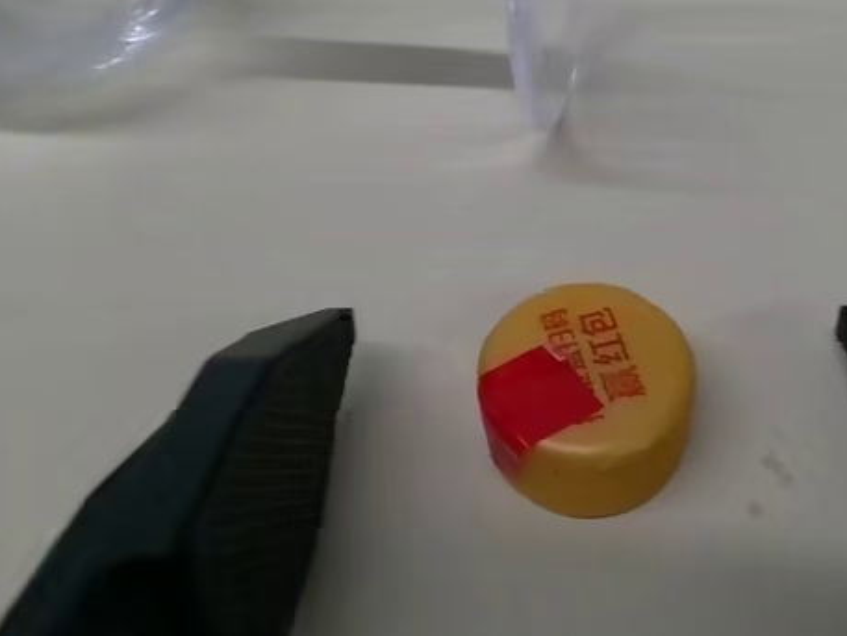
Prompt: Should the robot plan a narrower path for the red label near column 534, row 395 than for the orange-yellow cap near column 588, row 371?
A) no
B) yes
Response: B

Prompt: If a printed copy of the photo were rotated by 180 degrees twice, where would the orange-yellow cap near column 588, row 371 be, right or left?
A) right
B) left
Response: A

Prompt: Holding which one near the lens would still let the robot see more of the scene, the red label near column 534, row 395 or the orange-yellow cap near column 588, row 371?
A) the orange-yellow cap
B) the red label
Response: B

